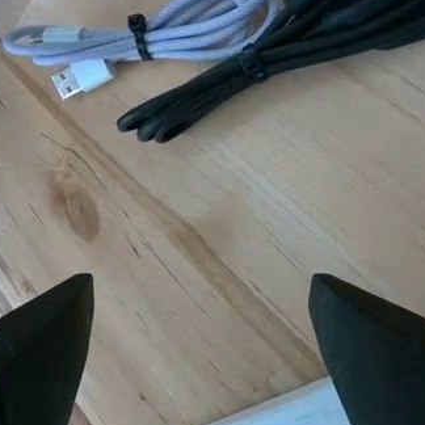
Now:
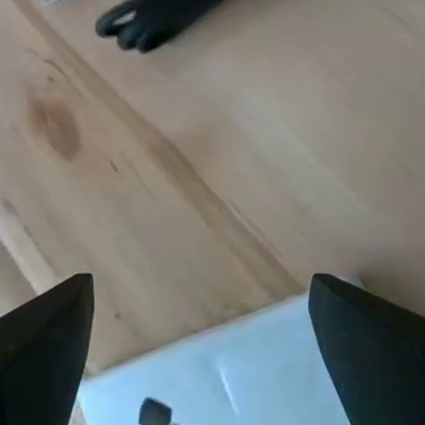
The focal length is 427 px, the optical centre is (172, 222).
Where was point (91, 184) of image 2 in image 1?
[112, 266]
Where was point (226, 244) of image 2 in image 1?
[250, 325]
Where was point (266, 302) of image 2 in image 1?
[296, 385]
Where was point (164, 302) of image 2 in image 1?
[190, 384]
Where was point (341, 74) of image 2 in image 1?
[351, 161]
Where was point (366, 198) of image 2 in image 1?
[386, 279]
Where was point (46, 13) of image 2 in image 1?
[65, 106]
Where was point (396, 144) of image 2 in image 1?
[411, 227]
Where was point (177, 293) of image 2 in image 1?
[203, 375]
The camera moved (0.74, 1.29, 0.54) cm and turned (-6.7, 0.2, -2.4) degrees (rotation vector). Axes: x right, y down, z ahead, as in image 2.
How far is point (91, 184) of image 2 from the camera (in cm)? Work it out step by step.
In image 1: (112, 266)
Lens distortion: small
Corrected for the turn = (112, 266) rotated by (6.7, -0.2, 2.4) degrees = (110, 213)
Disparity in y = 213 − 184 = 29 px
Pixels from centre = 213 − 222 = -9 px
Depth = (focal length × move down − pixels from centre × move ahead) ÷ disparity = (427 × 1.29 − (-9) × 0.54) ÷ 29 = (550.83 − (-4.86)) ÷ 29 = 555.69 ÷ 29 = 19.2 cm
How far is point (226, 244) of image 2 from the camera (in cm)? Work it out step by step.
In image 1: (250, 325)
Lens distortion: small
Corrected for the turn = (250, 325) rotated by (6.7, -0.2, 2.4) degrees = (244, 276)
Disparity in y = 276 − 244 = 32 px
Pixels from centre = 276 − 222 = 54 px
Depth = (focal length × move down − pixels from centre × move ahead) ÷ disparity = (427 × 1.29 − 54 × 0.54) ÷ 32 = (550.83 − 29.16) ÷ 32 = 521.67 ÷ 32 = 16.3 cm
